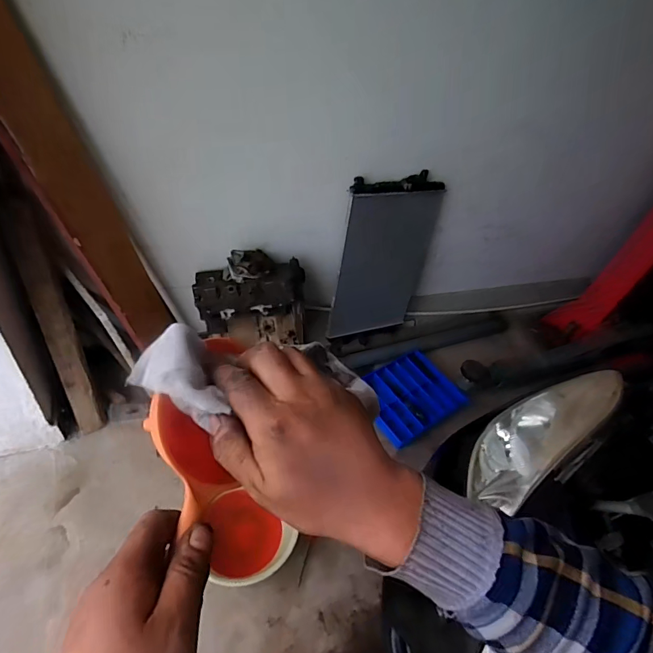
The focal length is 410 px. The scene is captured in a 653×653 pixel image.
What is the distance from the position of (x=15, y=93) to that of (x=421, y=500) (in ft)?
3.630

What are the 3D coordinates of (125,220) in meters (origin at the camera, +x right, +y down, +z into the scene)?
(-0.656, -0.346, 1.350)

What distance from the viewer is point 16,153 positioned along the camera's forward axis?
2.973ft

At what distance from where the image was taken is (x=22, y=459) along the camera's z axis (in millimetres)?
1437

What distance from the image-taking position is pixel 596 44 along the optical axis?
1446mm

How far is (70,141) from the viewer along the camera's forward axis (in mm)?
1014

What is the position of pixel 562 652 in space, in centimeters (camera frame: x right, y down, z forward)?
(14.2, 19.6, 24.8)

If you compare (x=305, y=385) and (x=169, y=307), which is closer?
(x=305, y=385)

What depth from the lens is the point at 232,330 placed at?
5.205 ft

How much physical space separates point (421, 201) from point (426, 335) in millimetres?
703

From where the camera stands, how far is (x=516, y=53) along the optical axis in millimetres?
1430

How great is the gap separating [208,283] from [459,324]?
4.441 ft

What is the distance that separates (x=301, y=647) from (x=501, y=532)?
4.056ft

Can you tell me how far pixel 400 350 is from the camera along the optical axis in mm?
2106

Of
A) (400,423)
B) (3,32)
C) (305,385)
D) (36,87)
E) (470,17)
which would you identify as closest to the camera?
(305,385)

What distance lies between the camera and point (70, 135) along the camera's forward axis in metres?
1.014

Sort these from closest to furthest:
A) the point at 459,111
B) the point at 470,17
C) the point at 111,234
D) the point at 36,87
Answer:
1. the point at 36,87
2. the point at 111,234
3. the point at 470,17
4. the point at 459,111

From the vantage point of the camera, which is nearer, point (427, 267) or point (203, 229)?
point (203, 229)

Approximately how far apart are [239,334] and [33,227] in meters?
0.732

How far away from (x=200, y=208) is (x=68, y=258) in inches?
17.37

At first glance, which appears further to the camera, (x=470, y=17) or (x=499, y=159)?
(x=499, y=159)

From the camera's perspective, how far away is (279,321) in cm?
160.5

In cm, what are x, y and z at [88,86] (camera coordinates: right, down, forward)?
(-62.4, -63.0, 108.5)
